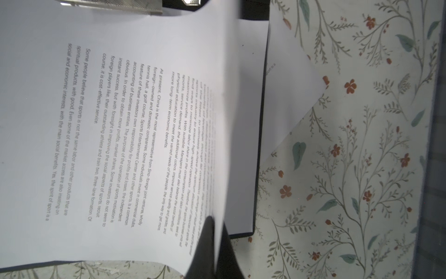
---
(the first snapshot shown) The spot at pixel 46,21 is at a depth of 11.9 cm.
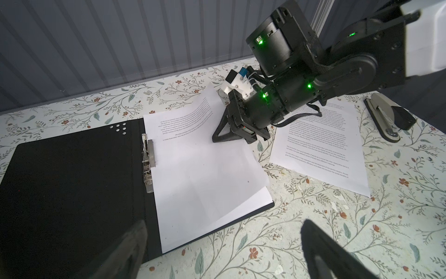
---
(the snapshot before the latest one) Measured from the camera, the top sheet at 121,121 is 13.9 cm away.
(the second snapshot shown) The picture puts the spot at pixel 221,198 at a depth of 30.4 cm.
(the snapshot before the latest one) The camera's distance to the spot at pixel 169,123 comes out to 14.8 cm.
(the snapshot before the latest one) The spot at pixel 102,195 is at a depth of 14.5 cm.
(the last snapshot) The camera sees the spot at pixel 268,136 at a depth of 30.2 cm.
